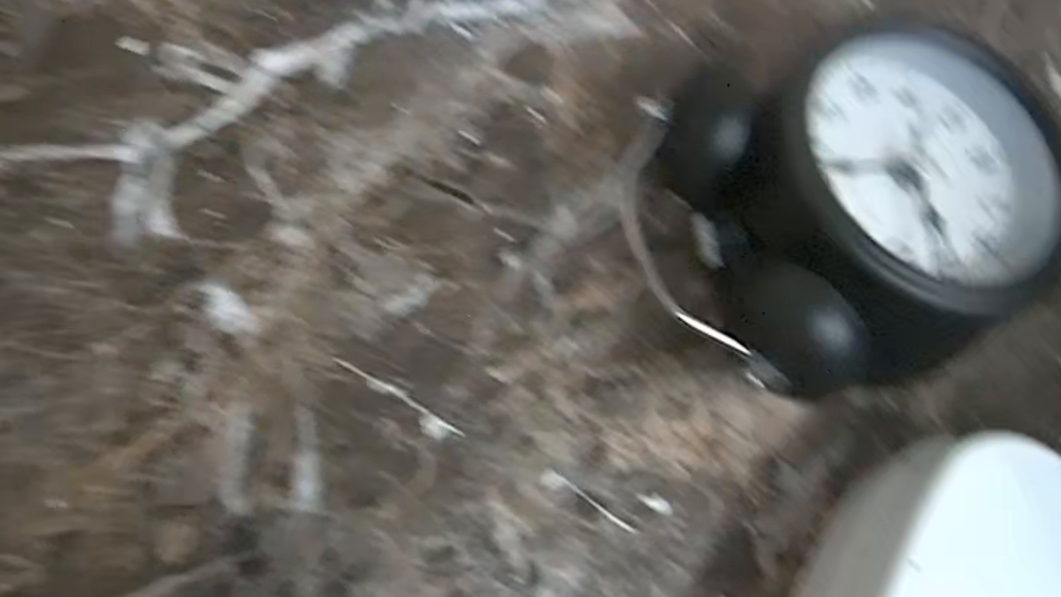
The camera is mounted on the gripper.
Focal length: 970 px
How wide does the black alarm clock at (887, 190) measure?
[a] 0.199 meters [b] 0.095 meters [c] 0.414 meters
[b] 0.095 meters

